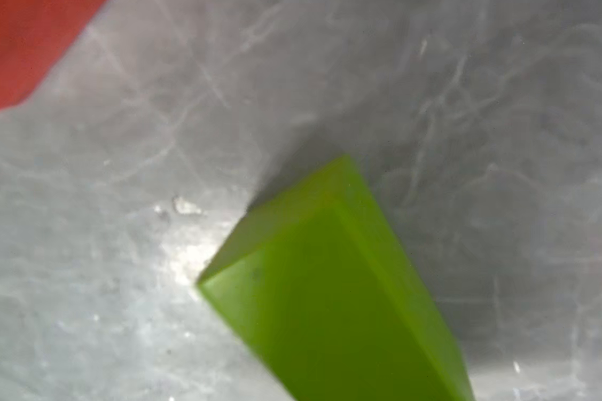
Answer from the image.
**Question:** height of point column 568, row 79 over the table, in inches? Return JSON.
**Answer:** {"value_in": 0.0}

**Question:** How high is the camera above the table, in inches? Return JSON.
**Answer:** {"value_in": 3.2}

